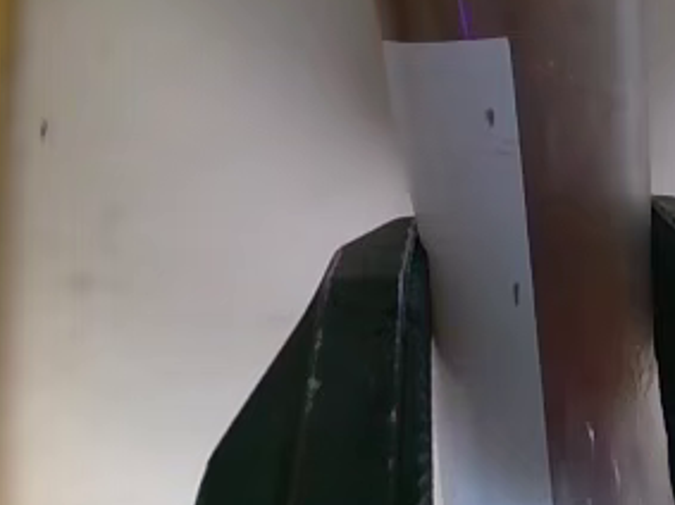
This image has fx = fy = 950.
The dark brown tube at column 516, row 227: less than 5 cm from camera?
No
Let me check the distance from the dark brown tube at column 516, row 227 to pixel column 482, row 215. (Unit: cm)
~0.3 cm
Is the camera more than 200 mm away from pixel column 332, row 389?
No
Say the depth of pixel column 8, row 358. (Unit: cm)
Pixel column 8, row 358 sits about 12.9 cm away.
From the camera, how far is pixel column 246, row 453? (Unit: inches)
Pixel column 246, row 453 sits about 2.7 in away.
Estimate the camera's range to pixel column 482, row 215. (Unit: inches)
Estimated at 3.2 in.
